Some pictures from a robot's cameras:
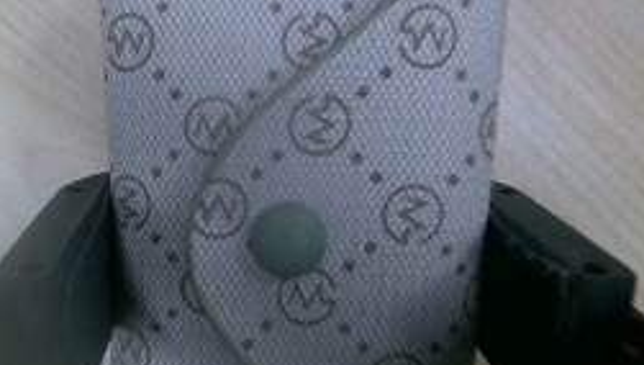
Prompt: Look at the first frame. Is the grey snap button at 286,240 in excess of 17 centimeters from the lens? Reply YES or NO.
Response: NO.

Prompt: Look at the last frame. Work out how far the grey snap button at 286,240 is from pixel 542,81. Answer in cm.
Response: 6.6 centimeters.

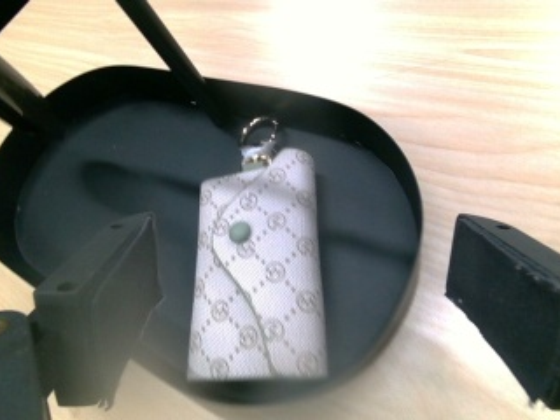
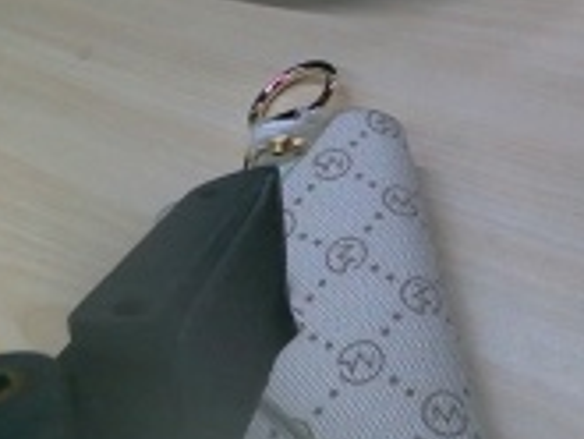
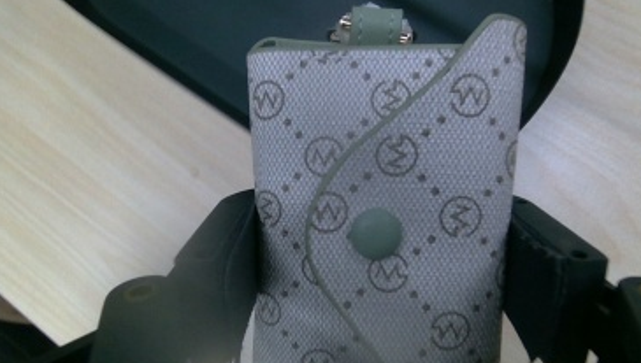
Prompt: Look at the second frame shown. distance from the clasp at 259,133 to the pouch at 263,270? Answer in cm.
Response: 10.0 centimeters.

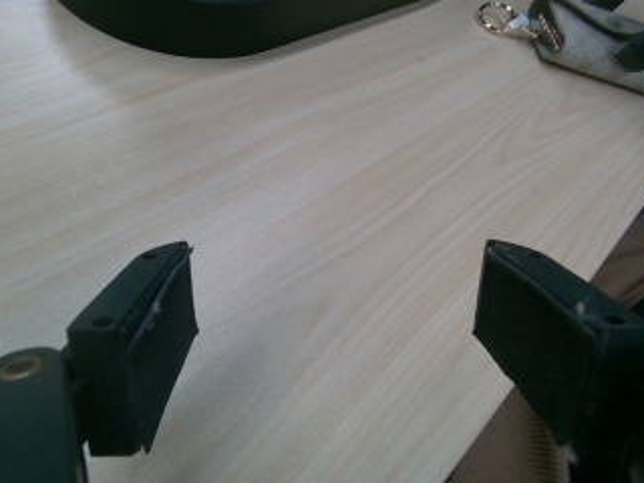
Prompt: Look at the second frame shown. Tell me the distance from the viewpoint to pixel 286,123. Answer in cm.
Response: 22.9 centimeters.

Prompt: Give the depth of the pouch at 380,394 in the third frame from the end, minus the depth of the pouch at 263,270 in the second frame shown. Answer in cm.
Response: -2.7 centimeters.

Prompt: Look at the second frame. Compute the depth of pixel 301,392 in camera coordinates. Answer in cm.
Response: 16.1 centimeters.

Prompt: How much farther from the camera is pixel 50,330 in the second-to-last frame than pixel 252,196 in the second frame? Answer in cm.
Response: 7.0 centimeters.

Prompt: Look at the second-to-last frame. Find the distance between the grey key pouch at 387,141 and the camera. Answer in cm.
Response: 7.3 centimeters.

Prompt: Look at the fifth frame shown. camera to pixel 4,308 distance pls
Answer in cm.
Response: 13.0 centimeters.

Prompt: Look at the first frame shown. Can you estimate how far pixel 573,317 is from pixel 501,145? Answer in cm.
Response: 4.7 centimeters.

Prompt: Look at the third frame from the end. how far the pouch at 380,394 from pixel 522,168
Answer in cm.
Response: 7.4 centimeters.

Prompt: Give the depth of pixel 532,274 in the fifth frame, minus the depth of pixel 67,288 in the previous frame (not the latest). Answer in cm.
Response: -16.3 centimeters.

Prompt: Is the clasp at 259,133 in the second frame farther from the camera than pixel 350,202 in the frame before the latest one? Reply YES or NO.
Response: YES.

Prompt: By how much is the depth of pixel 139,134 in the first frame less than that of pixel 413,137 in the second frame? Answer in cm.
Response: 13.6 centimeters.

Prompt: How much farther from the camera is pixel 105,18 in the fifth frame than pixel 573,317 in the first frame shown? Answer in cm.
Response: 12.3 centimeters.

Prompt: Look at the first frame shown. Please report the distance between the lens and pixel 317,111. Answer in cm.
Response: 6.8 centimeters.

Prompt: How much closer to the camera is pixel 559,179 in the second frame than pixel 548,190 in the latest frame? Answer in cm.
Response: 7.1 centimeters.

